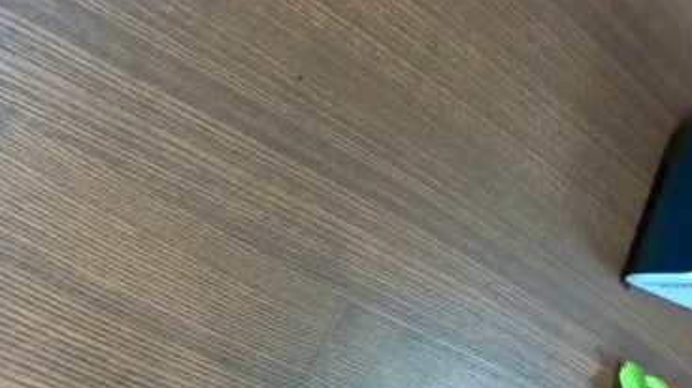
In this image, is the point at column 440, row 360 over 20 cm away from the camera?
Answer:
Yes.
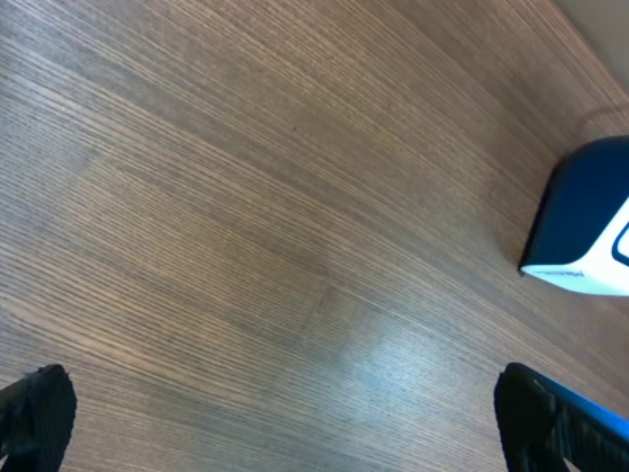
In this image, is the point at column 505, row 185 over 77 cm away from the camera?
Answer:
No.
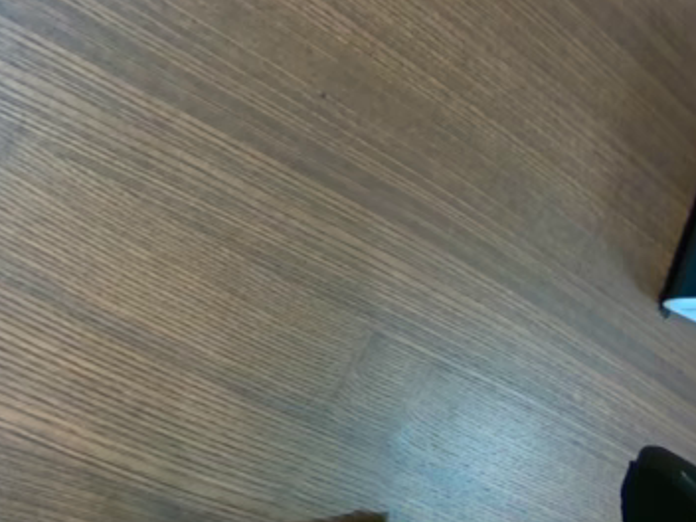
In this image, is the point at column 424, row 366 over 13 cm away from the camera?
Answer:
Yes.
